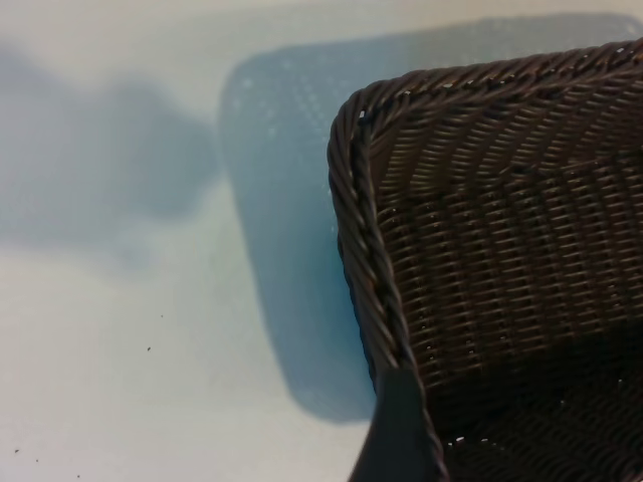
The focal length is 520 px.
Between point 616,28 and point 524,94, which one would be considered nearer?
point 524,94

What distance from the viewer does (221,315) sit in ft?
0.754

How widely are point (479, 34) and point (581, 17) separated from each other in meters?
0.074

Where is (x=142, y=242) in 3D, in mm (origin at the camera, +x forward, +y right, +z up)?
(225, -80, -6)

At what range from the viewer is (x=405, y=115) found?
18.5cm

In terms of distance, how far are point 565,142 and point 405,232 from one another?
91 mm

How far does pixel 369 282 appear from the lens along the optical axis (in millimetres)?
174

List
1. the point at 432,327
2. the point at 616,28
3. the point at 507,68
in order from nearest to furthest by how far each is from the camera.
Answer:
1. the point at 507,68
2. the point at 432,327
3. the point at 616,28

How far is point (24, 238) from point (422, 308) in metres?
0.175

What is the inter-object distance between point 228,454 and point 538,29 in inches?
11.09

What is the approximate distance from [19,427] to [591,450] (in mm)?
231

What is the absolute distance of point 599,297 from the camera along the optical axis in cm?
27.7

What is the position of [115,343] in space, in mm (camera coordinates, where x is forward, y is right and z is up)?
(216, -88, -48)

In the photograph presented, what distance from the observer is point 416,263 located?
0.825 ft

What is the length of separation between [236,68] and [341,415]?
169 millimetres

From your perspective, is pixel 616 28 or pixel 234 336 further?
pixel 616 28

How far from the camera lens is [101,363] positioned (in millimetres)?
213

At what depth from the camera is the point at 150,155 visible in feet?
0.759

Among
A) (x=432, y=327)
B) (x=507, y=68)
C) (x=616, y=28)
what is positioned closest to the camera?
(x=507, y=68)

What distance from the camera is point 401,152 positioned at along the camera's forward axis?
0.213m

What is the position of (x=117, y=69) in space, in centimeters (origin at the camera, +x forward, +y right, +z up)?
(23.3, -9.4, 7.0)

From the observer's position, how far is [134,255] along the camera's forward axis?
0.732 ft

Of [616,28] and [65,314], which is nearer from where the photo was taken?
[65,314]
